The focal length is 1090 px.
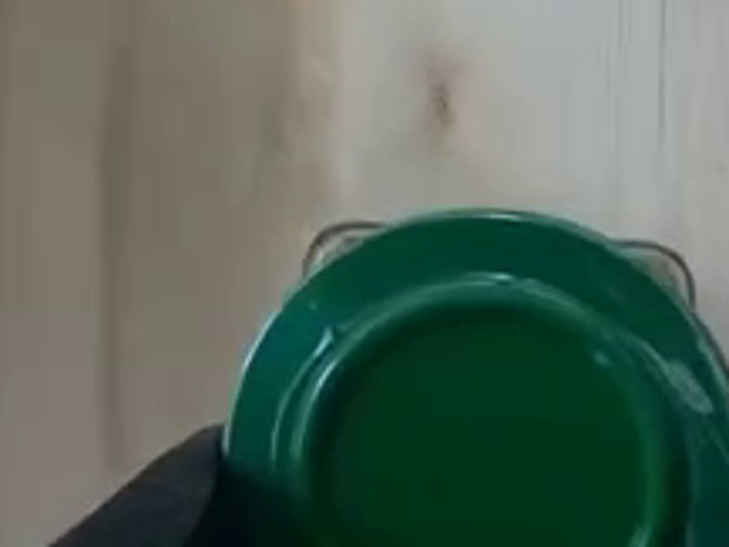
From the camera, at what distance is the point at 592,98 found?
0.699ft

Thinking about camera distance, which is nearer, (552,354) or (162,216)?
(552,354)

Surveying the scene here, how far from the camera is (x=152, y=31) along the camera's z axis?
22.3 cm

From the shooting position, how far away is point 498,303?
0.089m

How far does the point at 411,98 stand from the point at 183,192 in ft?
0.165

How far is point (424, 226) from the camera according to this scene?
0.092 meters

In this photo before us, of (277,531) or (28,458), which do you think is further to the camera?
(28,458)

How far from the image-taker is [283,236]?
221mm

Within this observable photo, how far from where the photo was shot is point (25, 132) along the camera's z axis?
0.227 m

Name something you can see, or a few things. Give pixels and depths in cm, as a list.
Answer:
- green-capped jar (485, 468): 9.0 cm

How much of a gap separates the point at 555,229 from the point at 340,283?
0.73 inches

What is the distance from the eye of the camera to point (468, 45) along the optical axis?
0.216 meters

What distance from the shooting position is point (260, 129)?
0.221 m

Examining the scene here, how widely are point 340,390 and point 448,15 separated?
141 mm

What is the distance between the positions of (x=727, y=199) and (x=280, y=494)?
0.479 ft

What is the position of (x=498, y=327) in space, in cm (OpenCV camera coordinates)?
(1.1, 0.4, 9.0)

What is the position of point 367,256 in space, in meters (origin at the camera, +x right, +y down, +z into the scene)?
(0.000, -0.001, 0.093)
